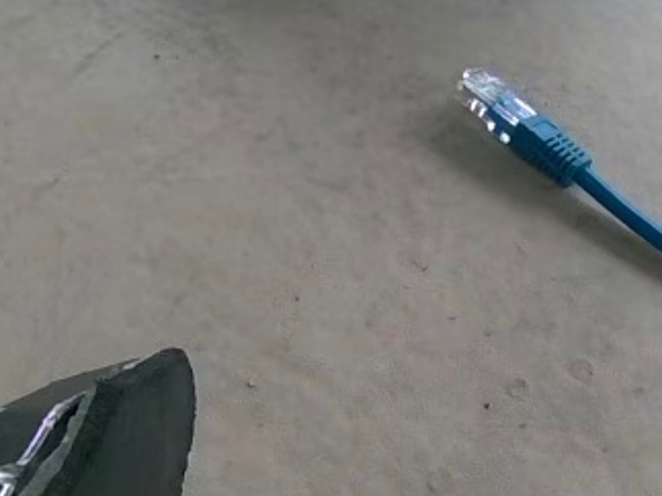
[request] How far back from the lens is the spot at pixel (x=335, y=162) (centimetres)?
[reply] 20.5 cm
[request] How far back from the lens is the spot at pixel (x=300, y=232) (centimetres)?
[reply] 19.2 cm
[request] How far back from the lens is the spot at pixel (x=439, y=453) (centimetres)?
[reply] 15.8 cm
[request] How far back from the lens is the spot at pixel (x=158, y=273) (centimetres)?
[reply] 18.5 cm
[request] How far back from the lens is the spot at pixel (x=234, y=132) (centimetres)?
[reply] 21.1 cm
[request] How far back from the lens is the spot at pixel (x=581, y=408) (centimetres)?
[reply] 16.5 cm
